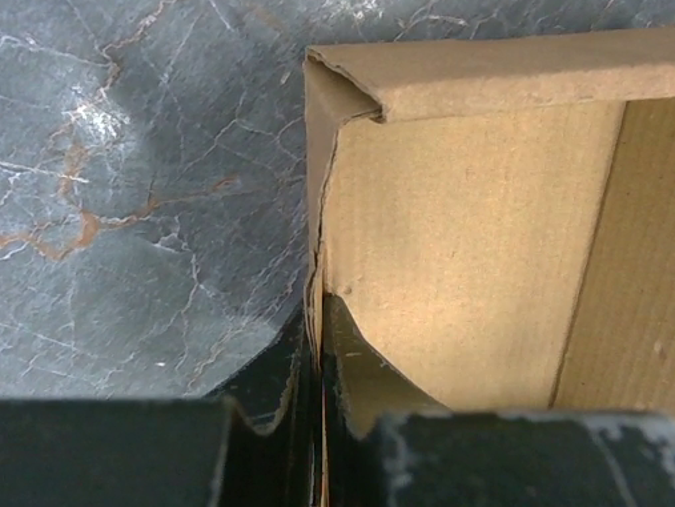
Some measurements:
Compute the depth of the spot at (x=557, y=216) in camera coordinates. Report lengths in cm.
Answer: about 15.7 cm
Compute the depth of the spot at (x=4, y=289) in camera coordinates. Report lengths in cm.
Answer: about 12.7 cm
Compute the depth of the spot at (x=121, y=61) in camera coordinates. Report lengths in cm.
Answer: about 11.0 cm
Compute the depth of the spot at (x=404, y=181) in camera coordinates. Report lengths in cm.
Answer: about 13.9 cm
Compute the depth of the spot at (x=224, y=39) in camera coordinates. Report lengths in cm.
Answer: about 11.2 cm
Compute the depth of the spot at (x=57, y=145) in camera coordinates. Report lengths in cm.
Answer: about 11.4 cm
